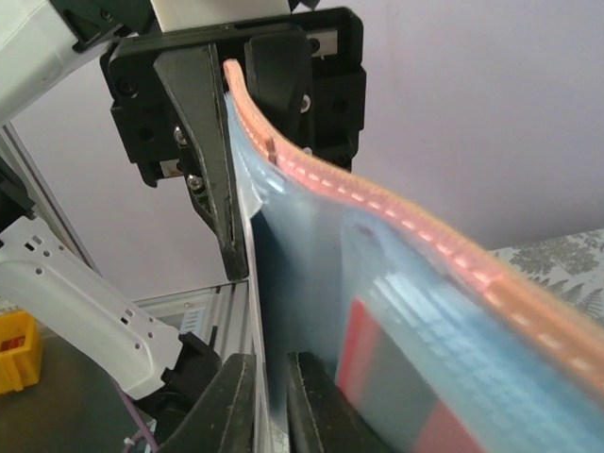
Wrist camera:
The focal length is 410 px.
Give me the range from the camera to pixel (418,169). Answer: From the lens, pixel (418,169) is about 0.637 m away.
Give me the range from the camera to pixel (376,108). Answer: From the lens, pixel (376,108) is about 0.586 m away.
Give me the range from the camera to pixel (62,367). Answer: From the lens, pixel (62,367) is about 0.639 m away.
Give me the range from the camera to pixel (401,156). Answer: From the lens, pixel (401,156) is about 0.625 m away.
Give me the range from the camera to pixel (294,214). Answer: From the lens, pixel (294,214) is about 0.088 m away.
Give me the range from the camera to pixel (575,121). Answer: From the lens, pixel (575,121) is about 0.607 m away.
